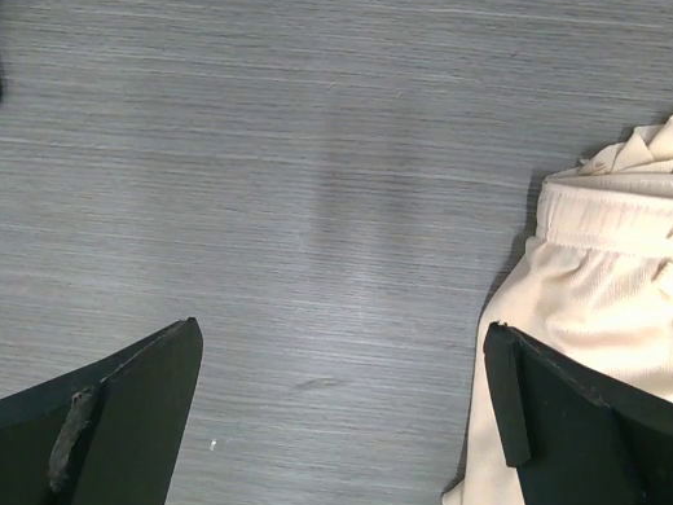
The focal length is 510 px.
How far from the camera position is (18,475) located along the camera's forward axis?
0.069 m

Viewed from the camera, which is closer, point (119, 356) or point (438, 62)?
point (119, 356)

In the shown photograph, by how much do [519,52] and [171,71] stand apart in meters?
0.198

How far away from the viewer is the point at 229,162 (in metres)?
0.305

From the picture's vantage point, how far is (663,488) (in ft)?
0.210

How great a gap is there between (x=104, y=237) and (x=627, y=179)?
307mm

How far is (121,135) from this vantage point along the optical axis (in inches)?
12.18

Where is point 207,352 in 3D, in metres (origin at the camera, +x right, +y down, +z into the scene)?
(-0.083, 0.065, 0.326)

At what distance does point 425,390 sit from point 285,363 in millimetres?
90

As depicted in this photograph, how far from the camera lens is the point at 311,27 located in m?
0.289

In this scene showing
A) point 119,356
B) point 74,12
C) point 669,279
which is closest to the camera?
point 119,356

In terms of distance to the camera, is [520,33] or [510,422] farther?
[520,33]

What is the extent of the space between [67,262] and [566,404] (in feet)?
1.038

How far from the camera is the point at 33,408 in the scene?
81mm

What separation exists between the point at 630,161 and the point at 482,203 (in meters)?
0.083

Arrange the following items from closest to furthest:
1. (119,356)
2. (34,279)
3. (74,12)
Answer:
(119,356) → (74,12) → (34,279)

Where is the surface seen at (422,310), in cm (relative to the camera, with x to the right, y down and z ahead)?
(5.3, 3.5, 30.8)

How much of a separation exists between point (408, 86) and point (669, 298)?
0.604 feet

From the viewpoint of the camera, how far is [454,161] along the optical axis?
0.293 metres

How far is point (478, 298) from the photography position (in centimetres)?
30.4

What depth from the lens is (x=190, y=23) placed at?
0.295 meters

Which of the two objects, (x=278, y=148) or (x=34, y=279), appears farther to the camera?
(x=34, y=279)

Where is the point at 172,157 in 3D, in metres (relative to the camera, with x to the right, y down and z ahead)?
(-0.098, -0.057, 0.308)
